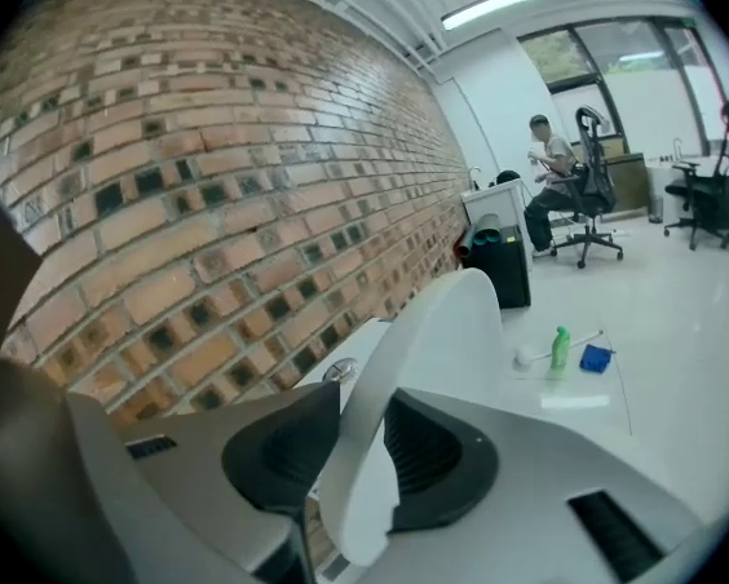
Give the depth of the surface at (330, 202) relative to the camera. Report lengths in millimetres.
Around 470 mm

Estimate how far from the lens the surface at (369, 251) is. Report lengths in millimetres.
Around 562 mm

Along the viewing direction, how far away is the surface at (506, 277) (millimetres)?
Around 1120 mm

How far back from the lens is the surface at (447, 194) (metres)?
Around 1.244 m

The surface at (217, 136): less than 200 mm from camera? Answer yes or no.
No

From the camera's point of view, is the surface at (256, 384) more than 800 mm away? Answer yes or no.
No

